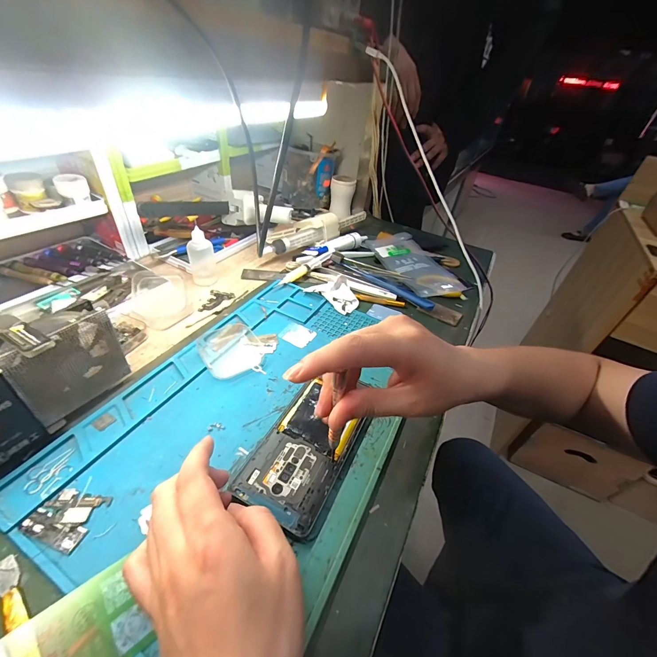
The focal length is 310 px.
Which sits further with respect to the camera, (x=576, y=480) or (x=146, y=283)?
(x=576, y=480)

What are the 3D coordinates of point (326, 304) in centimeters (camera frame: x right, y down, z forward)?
(-0.3, -3.5, 44.9)

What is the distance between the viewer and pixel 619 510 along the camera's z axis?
100.7 cm

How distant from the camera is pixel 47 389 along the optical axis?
0.255m

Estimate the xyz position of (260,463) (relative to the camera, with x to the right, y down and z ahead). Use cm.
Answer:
(-5.7, 11.2, 26.1)

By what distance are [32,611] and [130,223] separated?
43.9 cm

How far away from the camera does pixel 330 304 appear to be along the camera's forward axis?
1.473 ft

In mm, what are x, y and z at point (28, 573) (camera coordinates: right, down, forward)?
(-193, 158, 202)

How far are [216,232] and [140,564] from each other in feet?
1.621

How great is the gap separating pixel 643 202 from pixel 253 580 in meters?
1.310

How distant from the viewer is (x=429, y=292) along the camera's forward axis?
48.8cm

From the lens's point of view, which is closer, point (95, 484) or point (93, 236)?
point (95, 484)

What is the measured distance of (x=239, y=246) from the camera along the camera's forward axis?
0.546 meters

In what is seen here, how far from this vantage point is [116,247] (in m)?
0.473

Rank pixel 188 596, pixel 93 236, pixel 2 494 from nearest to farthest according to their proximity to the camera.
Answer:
pixel 188 596 → pixel 2 494 → pixel 93 236

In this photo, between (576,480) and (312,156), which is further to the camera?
(576,480)

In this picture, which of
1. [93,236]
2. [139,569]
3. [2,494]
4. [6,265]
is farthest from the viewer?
[93,236]

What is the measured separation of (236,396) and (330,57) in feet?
1.431

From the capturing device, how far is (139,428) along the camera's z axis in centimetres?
28.2

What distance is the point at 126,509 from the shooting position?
0.232 m

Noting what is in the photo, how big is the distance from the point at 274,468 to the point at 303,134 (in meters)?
0.679

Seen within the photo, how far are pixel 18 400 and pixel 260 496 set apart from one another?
19.4 centimetres

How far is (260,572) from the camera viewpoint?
6.51 inches
